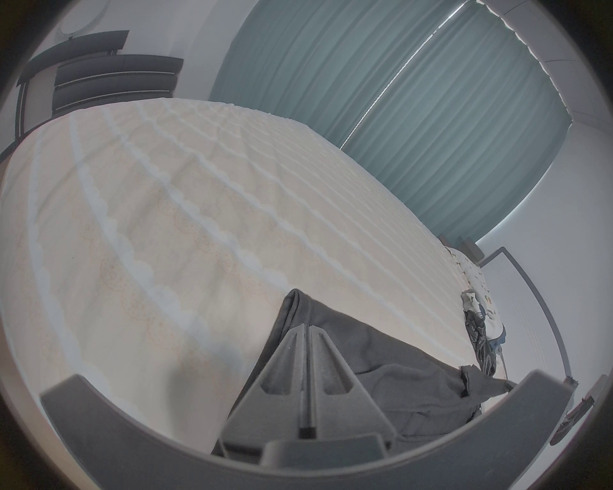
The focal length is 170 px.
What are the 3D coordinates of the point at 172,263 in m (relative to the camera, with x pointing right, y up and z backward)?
(-0.103, -0.015, -0.107)

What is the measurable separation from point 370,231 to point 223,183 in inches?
12.04

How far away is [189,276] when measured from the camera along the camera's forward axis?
0.362 ft

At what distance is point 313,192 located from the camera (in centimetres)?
32.0

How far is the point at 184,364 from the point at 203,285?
0.058 m

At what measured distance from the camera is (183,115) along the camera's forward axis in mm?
259

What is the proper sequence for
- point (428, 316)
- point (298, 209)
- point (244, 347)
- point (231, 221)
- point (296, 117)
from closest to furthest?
point (244, 347), point (231, 221), point (298, 209), point (428, 316), point (296, 117)

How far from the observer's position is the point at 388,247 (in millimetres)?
359

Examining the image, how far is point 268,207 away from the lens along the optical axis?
21.5 cm

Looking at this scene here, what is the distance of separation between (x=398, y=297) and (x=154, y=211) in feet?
1.147

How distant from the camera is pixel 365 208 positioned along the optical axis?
44.4cm

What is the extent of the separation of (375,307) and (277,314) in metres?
0.143

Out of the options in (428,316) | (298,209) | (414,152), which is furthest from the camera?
(414,152)

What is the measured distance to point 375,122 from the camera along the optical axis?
3.655 ft

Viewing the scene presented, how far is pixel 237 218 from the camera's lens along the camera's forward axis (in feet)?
0.574

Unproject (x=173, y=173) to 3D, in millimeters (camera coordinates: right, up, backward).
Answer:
(-160, 87, -157)

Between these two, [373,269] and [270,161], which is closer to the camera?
[373,269]

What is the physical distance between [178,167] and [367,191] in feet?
2.020

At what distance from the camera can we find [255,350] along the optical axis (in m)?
0.104

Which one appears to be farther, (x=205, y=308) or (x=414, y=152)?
(x=414, y=152)

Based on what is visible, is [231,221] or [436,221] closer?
[231,221]

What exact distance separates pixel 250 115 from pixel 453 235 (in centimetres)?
201.2

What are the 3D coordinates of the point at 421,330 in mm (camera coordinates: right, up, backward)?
(202, -150, -232)
